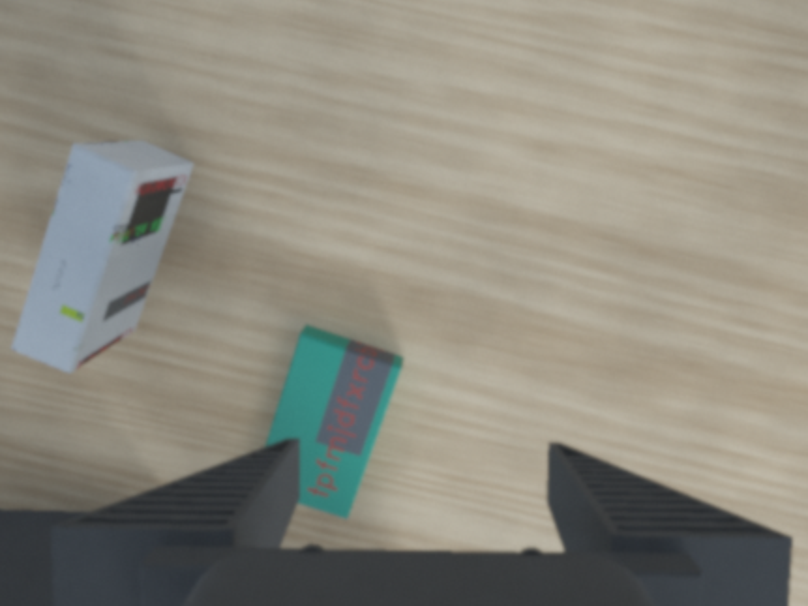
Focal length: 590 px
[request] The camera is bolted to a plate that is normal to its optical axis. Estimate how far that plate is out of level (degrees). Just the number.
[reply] 17
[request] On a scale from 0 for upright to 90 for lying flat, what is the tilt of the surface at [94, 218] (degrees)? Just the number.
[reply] 90
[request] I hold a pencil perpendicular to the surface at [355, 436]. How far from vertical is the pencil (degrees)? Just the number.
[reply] 0
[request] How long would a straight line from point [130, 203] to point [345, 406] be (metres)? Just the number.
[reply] 0.090
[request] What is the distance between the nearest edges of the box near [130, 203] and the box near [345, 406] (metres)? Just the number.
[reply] 0.052
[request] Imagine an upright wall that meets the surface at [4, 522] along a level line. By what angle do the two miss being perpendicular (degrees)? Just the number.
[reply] 90
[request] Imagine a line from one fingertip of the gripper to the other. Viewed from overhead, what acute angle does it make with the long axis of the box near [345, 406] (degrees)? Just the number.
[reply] 72
